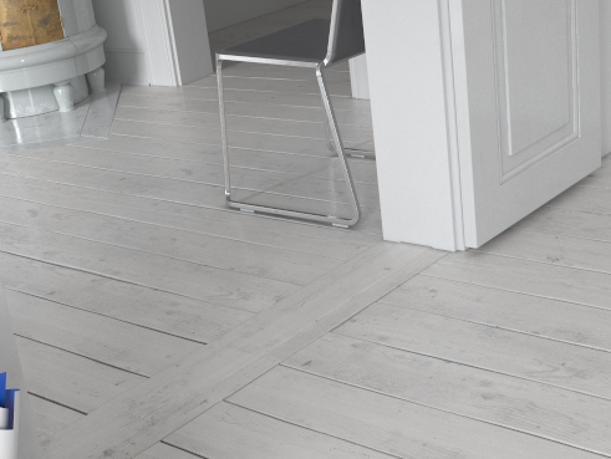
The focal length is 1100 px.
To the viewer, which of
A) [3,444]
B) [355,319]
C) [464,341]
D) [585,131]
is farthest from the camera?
[585,131]

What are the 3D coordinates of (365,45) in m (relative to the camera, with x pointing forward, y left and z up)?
(2.72, -0.14, 0.45)

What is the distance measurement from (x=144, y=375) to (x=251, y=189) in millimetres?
1210

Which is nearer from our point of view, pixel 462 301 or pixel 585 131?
pixel 462 301

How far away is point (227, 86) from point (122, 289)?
88.0 inches

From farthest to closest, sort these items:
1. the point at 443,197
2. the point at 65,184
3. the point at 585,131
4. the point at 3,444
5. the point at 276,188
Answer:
the point at 65,184 → the point at 276,188 → the point at 585,131 → the point at 443,197 → the point at 3,444

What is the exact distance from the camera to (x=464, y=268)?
8.73ft

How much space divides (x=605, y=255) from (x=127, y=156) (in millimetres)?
1938

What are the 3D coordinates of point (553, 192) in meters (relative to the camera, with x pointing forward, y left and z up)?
(2.97, -0.65, 0.10)

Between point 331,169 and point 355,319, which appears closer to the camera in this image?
point 355,319

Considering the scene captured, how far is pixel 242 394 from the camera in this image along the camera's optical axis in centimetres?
219

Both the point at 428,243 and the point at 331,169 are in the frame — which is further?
the point at 331,169

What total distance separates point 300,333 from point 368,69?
718mm

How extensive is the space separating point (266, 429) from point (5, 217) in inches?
68.3

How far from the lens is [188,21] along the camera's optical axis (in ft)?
16.4

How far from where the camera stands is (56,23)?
4.66 meters

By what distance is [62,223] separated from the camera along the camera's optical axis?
334 cm

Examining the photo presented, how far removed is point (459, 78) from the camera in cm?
257

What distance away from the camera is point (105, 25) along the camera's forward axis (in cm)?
517

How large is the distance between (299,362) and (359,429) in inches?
12.2

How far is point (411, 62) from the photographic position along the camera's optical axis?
2651 millimetres

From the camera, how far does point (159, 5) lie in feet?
16.1

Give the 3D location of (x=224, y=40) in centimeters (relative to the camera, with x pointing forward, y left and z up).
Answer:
(595, 44, 101)
